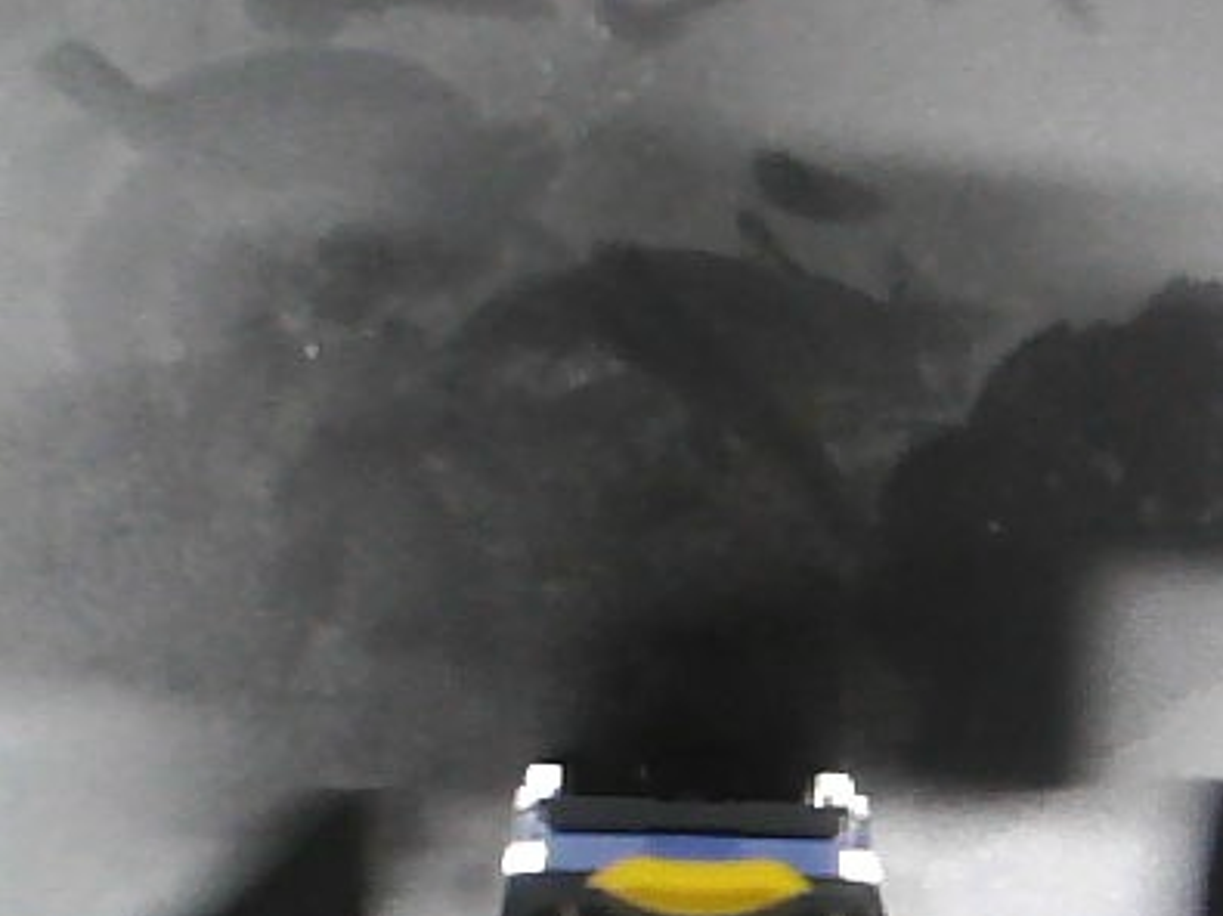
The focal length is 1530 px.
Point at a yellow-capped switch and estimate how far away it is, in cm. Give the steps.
Pixel: (670, 889)
Opposite edges: (599, 888), (809, 888)
Size in pixels = 809 - 599 = 210 px
Real size ~ 1.5 cm
Distance = focal length * real size / size in pixels = 1530 * 1.5 / 210 = 10.9 cm
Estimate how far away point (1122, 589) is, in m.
0.141
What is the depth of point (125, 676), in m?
0.138
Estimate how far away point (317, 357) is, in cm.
13.4
